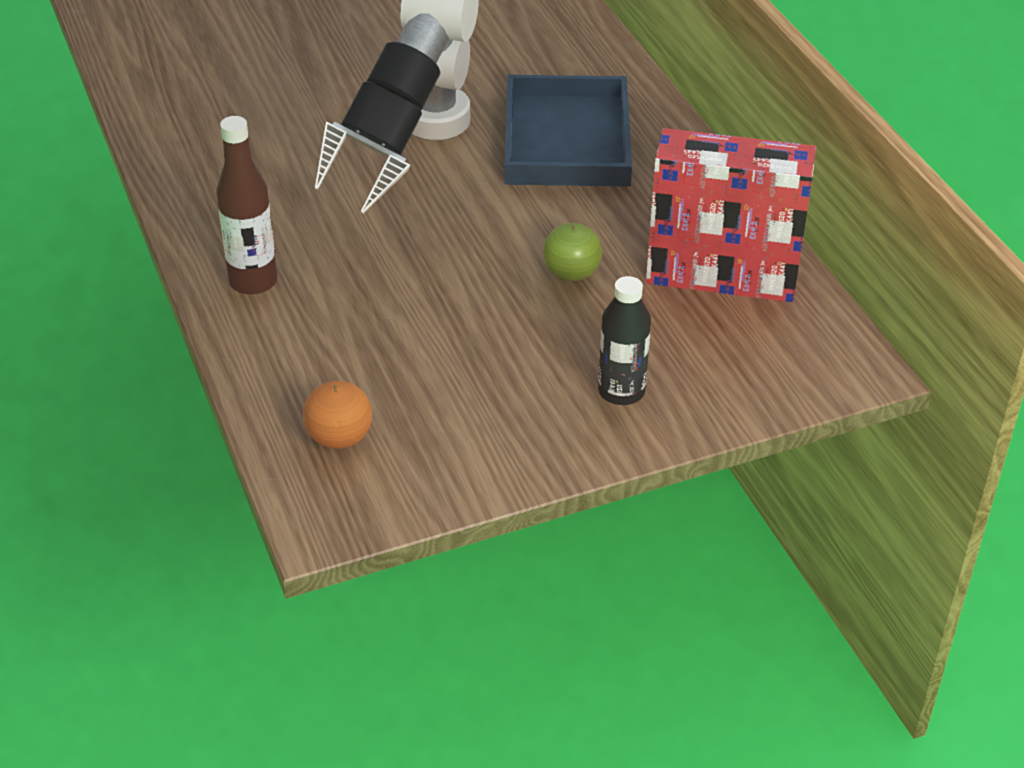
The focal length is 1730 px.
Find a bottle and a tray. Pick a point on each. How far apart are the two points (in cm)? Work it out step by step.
Bottle: at (624, 345), depth ≈ 191.5 cm
Tray: at (567, 131), depth ≈ 236.5 cm
Gap across the image ≈ 30.7 cm
Depth gap = 236.5 - 191.5 = 45.0 cm
Total distance = sqrt(gap across the image^2 + depth gap^2) = sqrt(30.7^2 + 45.0^2) = 54.5 cm
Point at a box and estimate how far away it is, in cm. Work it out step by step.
Location: (729, 214)
Edges: (719, 292), (737, 137)
Size in the image = sqrt((737 - 719)^2 + (292 - 137)^2) = 156 px
True size ≈ 19.8 cm
Depth = focal length * true size / size in the image = 1730 * 19.8 / 156 = 219.6 cm
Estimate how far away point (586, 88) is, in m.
2.42
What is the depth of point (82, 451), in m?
2.94
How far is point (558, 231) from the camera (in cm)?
210.8
